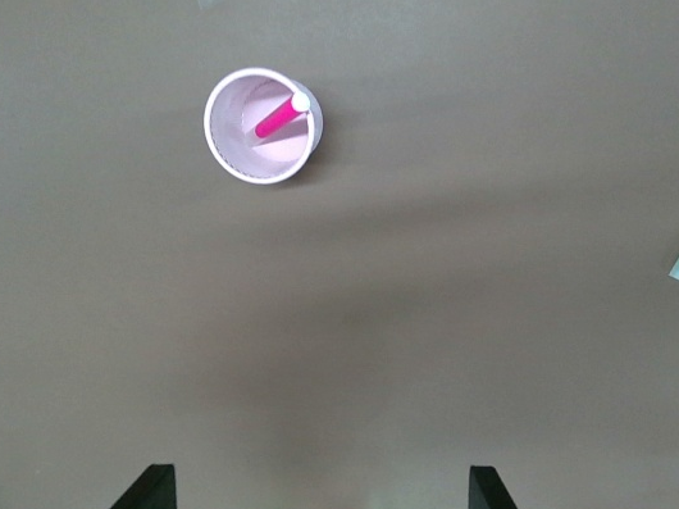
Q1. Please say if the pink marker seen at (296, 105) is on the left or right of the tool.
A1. left

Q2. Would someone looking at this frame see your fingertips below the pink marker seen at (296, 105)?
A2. yes

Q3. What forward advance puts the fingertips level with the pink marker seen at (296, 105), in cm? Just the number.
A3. 23.0

